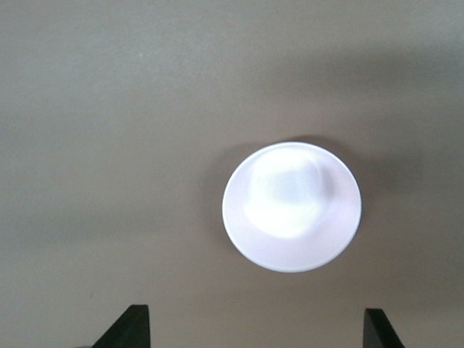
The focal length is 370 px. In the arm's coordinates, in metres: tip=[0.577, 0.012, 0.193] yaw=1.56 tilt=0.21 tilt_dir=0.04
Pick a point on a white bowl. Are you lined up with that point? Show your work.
White bowl: at (292, 197)
Going straight down, the gripper lands at: (266, 199)
Offset right in the image ≈ 0.025 m
Offset up in the image ≈ 0.002 m
Image right, in the arm's axes = (cos(yaw), sin(yaw)) = (cos(1.56), sin(1.56)) = (0.011, 1.000)
Image up, in the arm's axes = (-sin(yaw), cos(yaw)) = (-1.000, 0.011)
Move = offset right × image right + offset up × image up = 0.025 × (0.011, 1.000) + 0.002 × (-1.000, 0.011) = (-0.002, 0.025) m
Target = tip + move = (0.577, 0.012) + (-0.002, 0.025) = (0.575, 0.037) m
Length of the move = √((-0.002)² + 0.025²) = 0.025 m
Lined up (within 0.02 m)? 0.025 ≥ 0.02, so no
